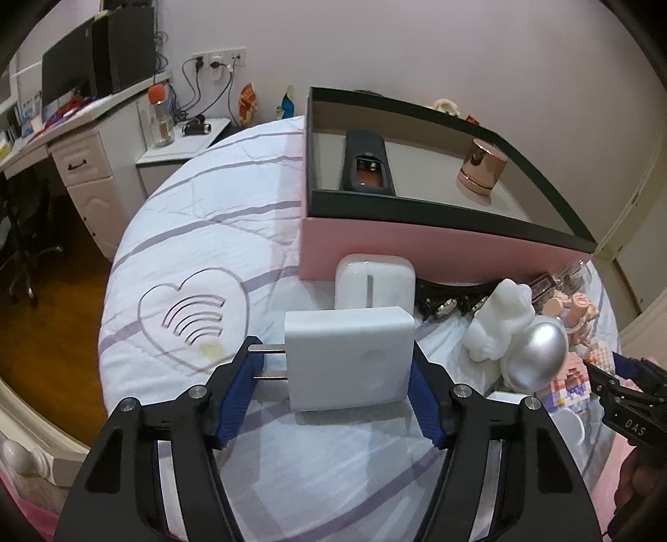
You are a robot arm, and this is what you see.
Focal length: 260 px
- Could you tell me how far apart pixel (261, 101) and pixel (258, 300) really are? In mm, please. Leave out the unit.
= 1126
- what depth is pixel (521, 196) at
In mm, please. Leave out the unit.
= 249
- Need depth of pixel (261, 101) from the camera. In mm, please. Leave out the unit.
= 915
- does pixel (258, 300) sit closer to the lens than pixel (302, 366) does
= No
- From the camera's point of view, is pixel (425, 324) more than 200 millimetres away?
= No
